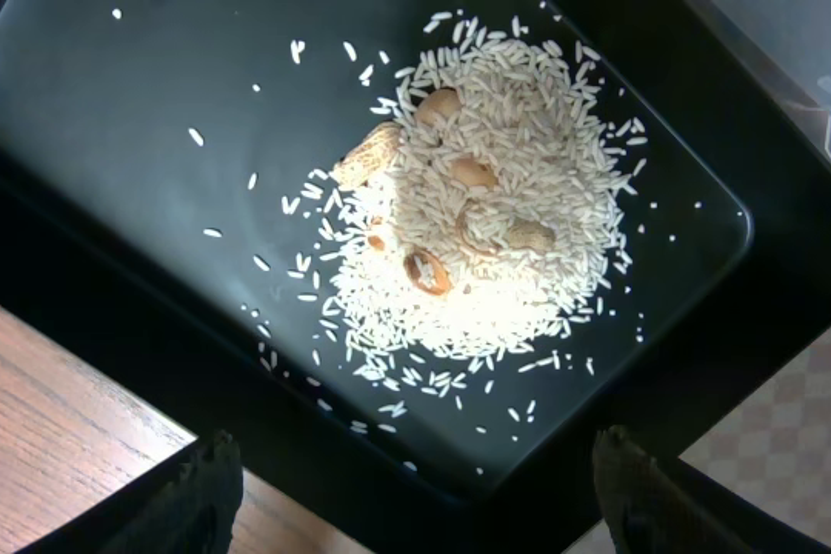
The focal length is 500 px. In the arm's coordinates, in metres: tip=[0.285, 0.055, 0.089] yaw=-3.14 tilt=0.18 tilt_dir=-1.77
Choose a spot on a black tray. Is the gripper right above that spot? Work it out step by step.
Black tray: at (785, 291)
Spot straight below the gripper: (403, 300)
Gap right in the picture ≈ 0.130 m
Gap up in the picture ≈ 0.010 m
Picture right, in the arm's axes = (cos(yaw), sin(yaw)) = (cos(-3.14), sin(-3.14)) = (-1.000, -0.002)
Picture up, in the arm's axes = (-sin(yaw), cos(yaw)) = (0.002, -1.000)
Move = gap right × picture right + gap up × picture up = 0.130 × (-1.000, -0.002) + 0.010 × (0.002, -1.000) = (-0.130, -0.010) m
Target = tip + move = (0.285, 0.055) + (-0.130, -0.010) = (0.155, 0.045) m
Distance to move = √((-0.130)² + (-0.010)²) = 0.130 m
Lined up (within 0.02 m)? 0.130 ≥ 0.02, so no
